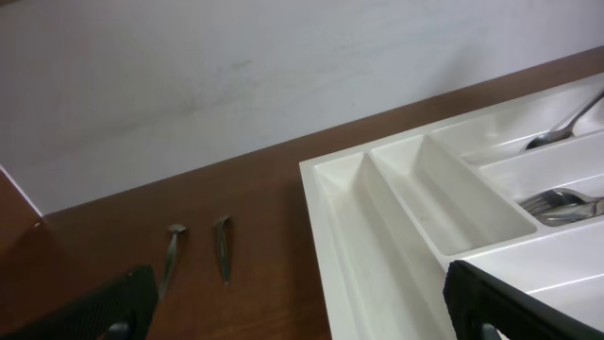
Prompt: Camera's view: is leftward or rightward the way to push the spoon located at 176,228 so it ends up touching the fork located at 557,197?
Response: rightward

Prompt: Working leftmost-first in the camera view, which should be grasped before the other, the fork located at 557,197 or the spoon located at 176,228?
Response: the spoon

